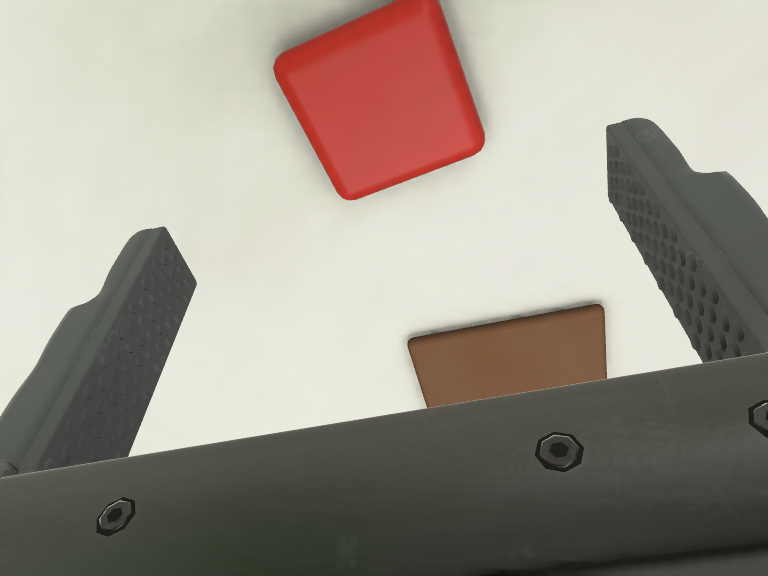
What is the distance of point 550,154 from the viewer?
24.9 cm

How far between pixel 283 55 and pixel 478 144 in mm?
80

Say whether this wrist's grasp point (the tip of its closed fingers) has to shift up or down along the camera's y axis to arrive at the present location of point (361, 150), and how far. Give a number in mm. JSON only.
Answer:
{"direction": "up", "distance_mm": 34}

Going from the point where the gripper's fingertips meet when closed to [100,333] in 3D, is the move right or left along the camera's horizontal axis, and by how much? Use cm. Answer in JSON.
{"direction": "left", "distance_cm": 5.8}

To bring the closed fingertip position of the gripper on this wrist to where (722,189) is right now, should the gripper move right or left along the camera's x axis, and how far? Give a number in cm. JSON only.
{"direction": "right", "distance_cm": 6.1}

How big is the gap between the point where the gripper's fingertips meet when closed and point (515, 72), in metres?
0.110

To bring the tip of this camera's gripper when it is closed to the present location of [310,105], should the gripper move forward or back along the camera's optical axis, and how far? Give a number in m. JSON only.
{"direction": "forward", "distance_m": 0.069}

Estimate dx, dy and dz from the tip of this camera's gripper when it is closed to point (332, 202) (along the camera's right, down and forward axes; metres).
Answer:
(-0.022, -0.018, 0.111)

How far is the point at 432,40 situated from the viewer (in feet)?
0.682

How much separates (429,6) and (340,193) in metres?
0.079

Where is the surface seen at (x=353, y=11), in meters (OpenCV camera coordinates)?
(-0.011, -0.099, 0.215)

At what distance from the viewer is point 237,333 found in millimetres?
313

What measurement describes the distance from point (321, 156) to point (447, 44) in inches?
2.49

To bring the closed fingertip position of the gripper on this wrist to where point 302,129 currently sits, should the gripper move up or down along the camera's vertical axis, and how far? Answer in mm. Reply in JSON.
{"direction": "up", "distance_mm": 44}

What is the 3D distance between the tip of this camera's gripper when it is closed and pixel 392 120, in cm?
8.4

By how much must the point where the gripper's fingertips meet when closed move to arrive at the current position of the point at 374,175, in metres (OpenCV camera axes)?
(-0.003, -0.025, 0.087)

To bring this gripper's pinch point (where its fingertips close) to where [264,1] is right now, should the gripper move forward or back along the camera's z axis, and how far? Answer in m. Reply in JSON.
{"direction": "forward", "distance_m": 0.060}

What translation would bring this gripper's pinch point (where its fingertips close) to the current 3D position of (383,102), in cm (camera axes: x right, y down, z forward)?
(0.0, -4.9, 6.8)

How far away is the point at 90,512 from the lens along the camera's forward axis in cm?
7.1

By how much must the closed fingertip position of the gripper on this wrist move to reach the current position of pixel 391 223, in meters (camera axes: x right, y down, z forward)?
(0.004, -0.009, 0.117)
